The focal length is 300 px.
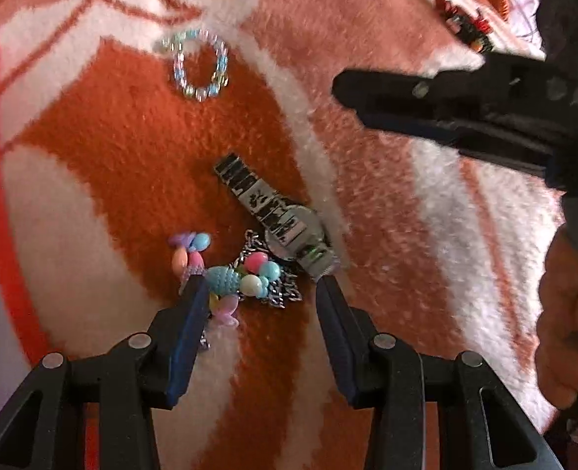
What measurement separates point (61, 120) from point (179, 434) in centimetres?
17.7

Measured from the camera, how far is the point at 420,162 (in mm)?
180

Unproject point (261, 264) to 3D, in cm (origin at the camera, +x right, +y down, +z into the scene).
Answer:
(-1.3, 1.3, 14.0)

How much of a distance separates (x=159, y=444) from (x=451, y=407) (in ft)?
0.376

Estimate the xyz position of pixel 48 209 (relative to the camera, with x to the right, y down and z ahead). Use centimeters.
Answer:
(-12.0, -1.0, 11.7)

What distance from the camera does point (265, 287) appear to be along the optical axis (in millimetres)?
136

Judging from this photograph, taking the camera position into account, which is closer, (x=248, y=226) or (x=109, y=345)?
(x=109, y=345)

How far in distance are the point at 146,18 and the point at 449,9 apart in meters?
0.347

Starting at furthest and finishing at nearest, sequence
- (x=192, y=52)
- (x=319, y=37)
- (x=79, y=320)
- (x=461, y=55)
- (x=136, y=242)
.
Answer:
(x=461, y=55) → (x=319, y=37) → (x=192, y=52) → (x=136, y=242) → (x=79, y=320)

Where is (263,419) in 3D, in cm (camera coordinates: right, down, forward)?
(-1.0, 8.7, 12.3)

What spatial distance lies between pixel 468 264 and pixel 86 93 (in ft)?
0.820

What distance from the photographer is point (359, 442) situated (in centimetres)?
12.3

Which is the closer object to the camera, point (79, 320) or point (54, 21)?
point (79, 320)

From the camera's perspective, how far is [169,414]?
0.109 meters

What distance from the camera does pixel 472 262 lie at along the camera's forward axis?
0.155 m

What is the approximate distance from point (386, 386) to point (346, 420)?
0.259 feet

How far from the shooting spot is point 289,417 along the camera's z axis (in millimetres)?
127

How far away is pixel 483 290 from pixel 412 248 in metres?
0.053

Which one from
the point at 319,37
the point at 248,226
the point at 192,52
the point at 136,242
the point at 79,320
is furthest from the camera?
the point at 319,37

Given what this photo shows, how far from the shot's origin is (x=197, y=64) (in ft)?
0.606

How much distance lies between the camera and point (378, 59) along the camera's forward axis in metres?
0.210

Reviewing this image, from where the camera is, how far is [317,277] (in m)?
0.145

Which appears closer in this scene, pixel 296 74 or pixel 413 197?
pixel 413 197
